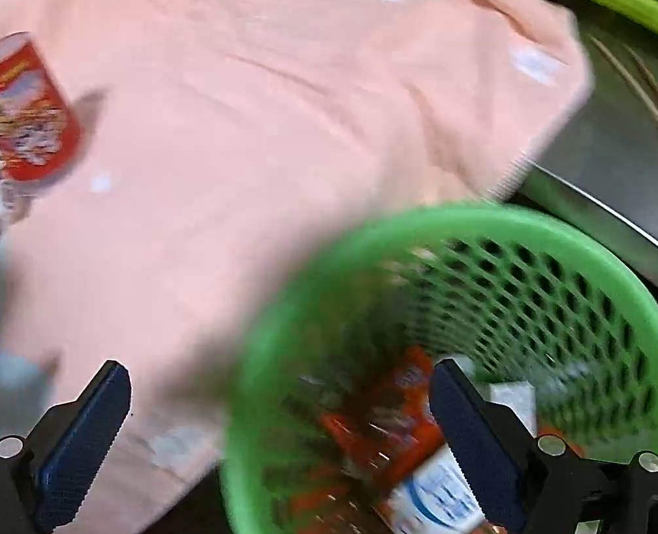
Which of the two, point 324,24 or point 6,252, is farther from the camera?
point 324,24

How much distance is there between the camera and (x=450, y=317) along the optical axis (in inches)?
13.17

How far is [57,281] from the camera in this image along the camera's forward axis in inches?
8.71

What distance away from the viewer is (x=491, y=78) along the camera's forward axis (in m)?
0.23

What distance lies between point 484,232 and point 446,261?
0.120 ft

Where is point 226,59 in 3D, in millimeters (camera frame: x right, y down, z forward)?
(-80, -172, 292)

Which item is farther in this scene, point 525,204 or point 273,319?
point 525,204

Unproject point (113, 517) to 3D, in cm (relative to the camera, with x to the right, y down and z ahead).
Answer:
(-13.5, 16.8, 19.8)

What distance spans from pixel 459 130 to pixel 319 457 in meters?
0.25

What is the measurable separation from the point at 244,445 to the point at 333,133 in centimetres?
18.6

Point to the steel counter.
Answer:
(636, 177)

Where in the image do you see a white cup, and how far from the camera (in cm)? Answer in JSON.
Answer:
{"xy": [435, 503], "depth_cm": 26.0}

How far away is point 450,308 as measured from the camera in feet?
1.05

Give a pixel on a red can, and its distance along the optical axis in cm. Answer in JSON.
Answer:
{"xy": [26, 108], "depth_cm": 20.7}

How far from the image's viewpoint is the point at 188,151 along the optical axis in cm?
25.1

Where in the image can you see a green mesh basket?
(538, 268)

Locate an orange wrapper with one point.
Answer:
[399, 418]

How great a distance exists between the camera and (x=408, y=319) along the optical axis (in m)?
0.33

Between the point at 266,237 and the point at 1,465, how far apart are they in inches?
6.62

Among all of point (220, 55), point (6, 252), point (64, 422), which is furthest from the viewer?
point (220, 55)

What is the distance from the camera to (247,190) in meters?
0.22

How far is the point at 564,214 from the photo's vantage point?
0.723 ft

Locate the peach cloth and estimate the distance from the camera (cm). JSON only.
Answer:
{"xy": [245, 105], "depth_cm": 26.0}
